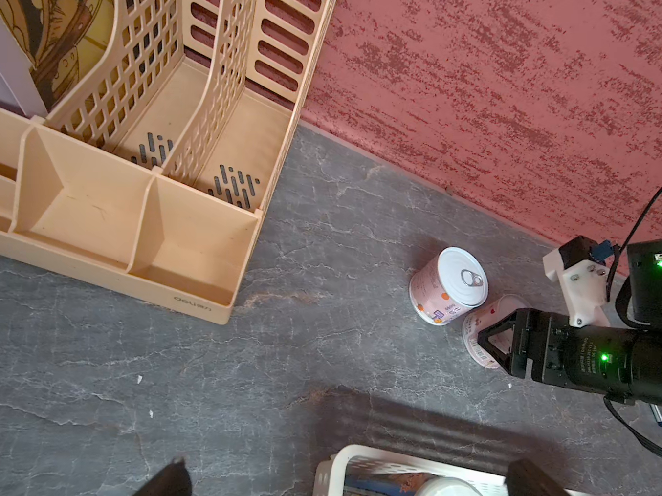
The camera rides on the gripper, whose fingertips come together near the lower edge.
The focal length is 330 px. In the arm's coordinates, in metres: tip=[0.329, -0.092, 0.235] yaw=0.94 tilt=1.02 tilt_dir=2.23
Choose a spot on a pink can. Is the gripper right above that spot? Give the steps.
Pink can: pixel (451, 284)
Going straight down, the gripper lands at: (239, 478)
Offset right in the picture ≈ 0.205 m
Offset up in the picture ≈ 0.188 m
Picture right, in the arm's axes = (cos(yaw), sin(yaw)) = (cos(0.94), sin(0.94)) = (0.590, 0.808)
Picture up, in the arm's axes = (-sin(yaw), cos(yaw)) = (-0.808, 0.590)
Move = offset right × picture right + offset up × picture up = 0.205 × (0.590, 0.808) + 0.188 × (-0.808, 0.590) = (-0.031, 0.277) m
Target = tip + move = (0.329, -0.092) + (-0.031, 0.277) = (0.298, 0.185) m
Distance to move = √((-0.031)² + 0.277²) = 0.279 m
Lined up (within 0.02 m)? 0.279 ≥ 0.02, so no
